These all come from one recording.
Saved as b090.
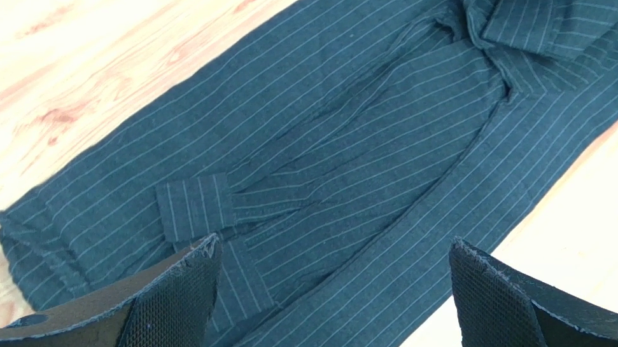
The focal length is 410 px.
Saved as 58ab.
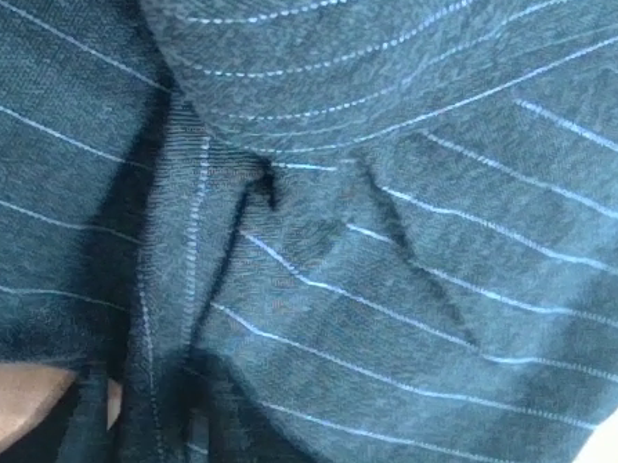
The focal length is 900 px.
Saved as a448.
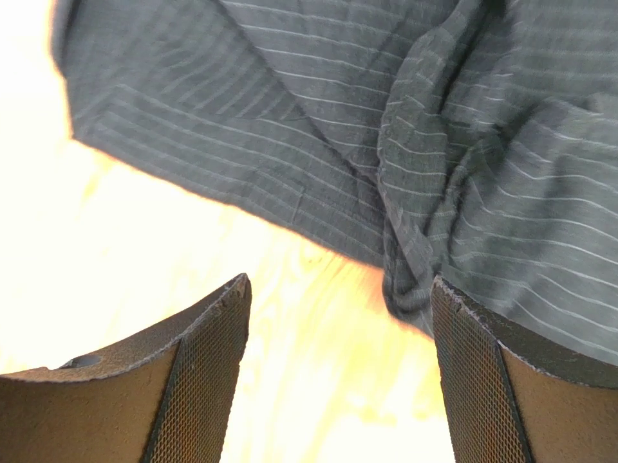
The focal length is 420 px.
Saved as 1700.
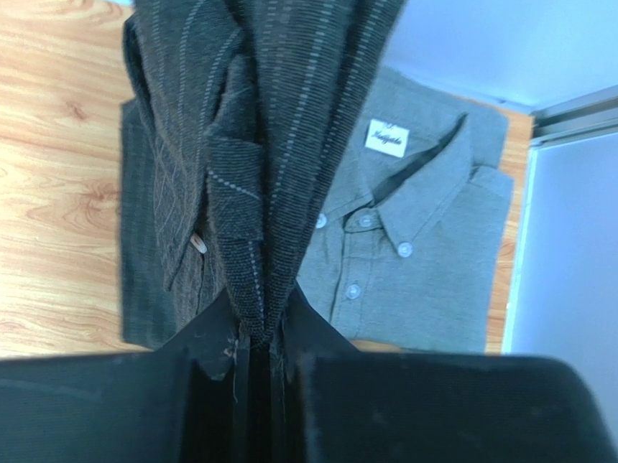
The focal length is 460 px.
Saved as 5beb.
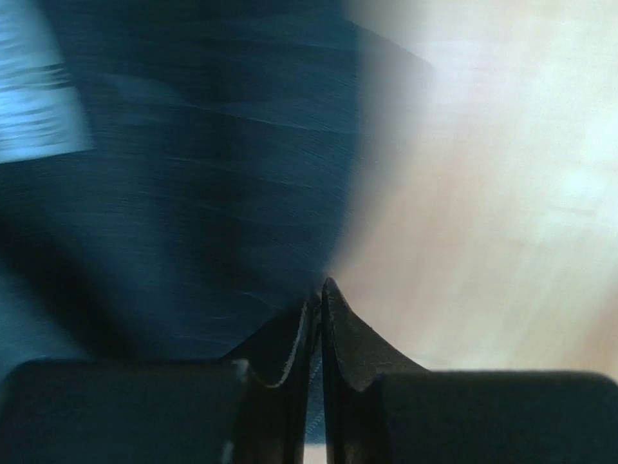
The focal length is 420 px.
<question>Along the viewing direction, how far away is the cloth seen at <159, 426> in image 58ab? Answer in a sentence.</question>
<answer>The cloth seen at <159, 426> in image 58ab sits about 14.2 cm away.</answer>
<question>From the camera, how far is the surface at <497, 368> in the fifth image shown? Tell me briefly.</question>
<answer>Somewhere near 18.2 cm.</answer>
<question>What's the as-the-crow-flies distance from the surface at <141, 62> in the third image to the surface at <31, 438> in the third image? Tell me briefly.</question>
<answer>Close to 34.7 cm.</answer>
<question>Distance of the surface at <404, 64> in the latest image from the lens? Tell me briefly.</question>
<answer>10.7 cm or so.</answer>
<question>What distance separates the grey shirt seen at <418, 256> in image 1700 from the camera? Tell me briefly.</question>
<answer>Looks like 39.1 cm.</answer>
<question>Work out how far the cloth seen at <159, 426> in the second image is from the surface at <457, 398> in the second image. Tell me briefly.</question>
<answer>~7.2 cm</answer>
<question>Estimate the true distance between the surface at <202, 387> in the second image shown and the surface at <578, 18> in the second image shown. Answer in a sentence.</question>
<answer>I'd say 8.5 cm.</answer>
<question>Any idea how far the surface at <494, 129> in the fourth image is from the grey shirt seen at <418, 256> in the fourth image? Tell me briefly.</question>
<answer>approx 14.1 cm</answer>
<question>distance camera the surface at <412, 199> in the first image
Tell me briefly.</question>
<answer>Close to 34.3 cm.</answer>
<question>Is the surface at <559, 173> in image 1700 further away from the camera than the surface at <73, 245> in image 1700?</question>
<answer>yes</answer>
